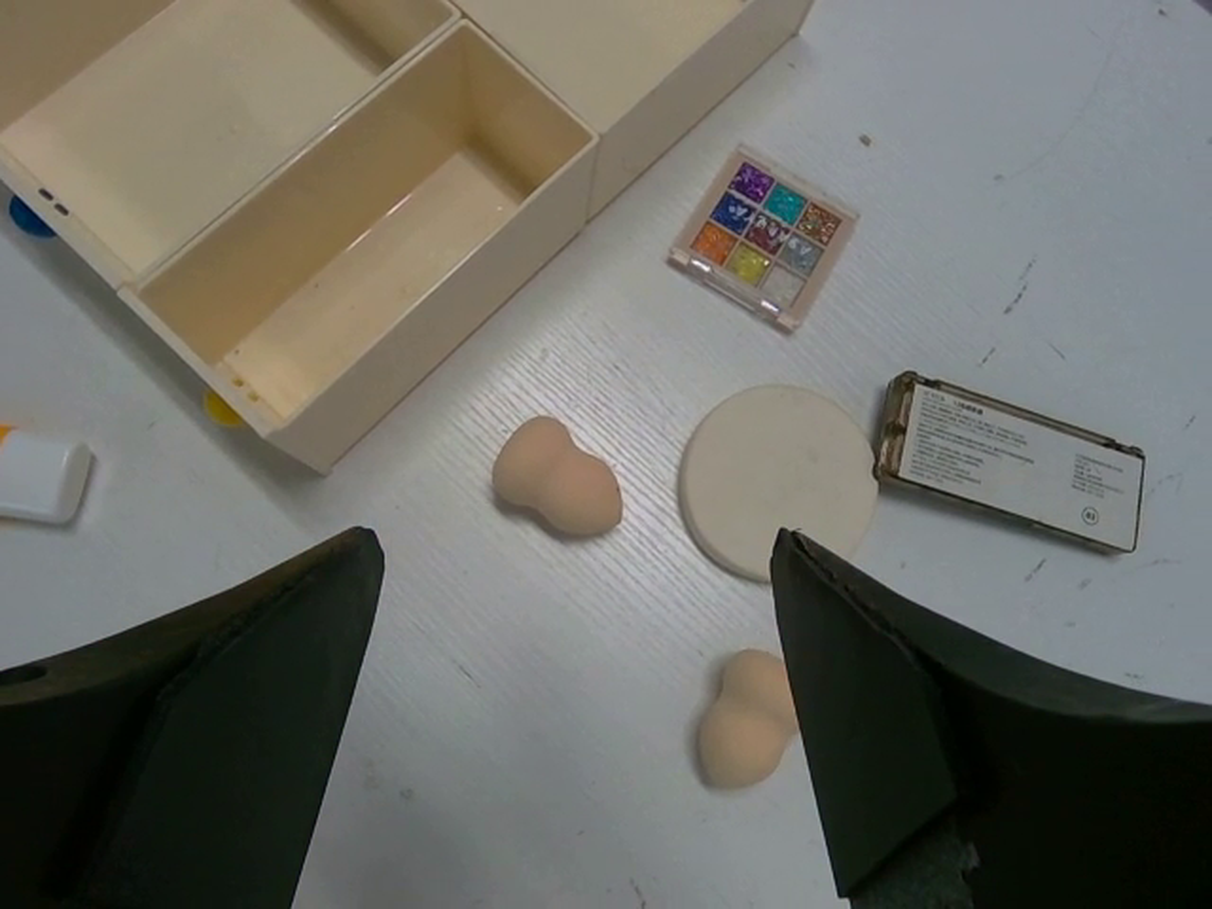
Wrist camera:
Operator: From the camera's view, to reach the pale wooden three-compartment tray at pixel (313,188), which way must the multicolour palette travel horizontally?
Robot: Left
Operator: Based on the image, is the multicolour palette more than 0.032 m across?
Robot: Yep
